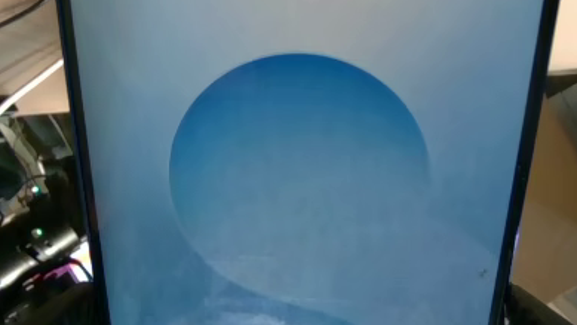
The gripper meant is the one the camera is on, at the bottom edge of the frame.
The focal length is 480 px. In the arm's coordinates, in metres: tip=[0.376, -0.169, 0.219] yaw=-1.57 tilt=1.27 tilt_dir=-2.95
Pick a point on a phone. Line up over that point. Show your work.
Phone: at (307, 12)
Spot straight below the gripper: (298, 309)
Offset right in the image ≈ 0.030 m
Offset up in the image ≈ 0.016 m
Image right, in the arm's axes = (cos(yaw), sin(yaw)) = (cos(-1.57), sin(-1.57)) = (0.001, -1.000)
Image up, in the arm's axes = (-sin(yaw), cos(yaw)) = (1.000, 0.001)
Move = offset right * image right + offset up * image up = 0.030 * (0.001, -1.000) + 0.016 * (1.000, 0.001) = (0.016, -0.030) m
Goal = tip + move = (0.376, -0.169) + (0.016, -0.030) = (0.392, -0.199) m
Length of the move = sqrt(0.016^2 + (-0.030)^2) = 0.034 m
Lined up already (within 0.02 m)? 0.034 >= 0.02, so no
